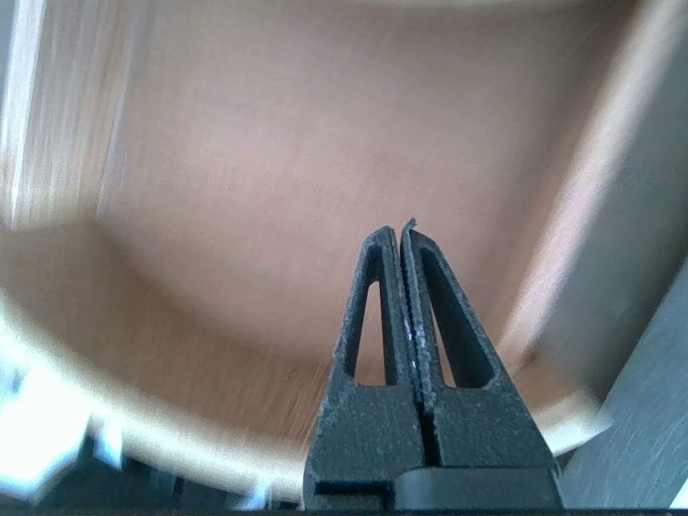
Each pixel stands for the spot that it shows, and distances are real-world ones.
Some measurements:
d(point (263, 350), point (189, 152)): 12.9 cm
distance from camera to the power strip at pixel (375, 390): Not in the image
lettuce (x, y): Not in frame
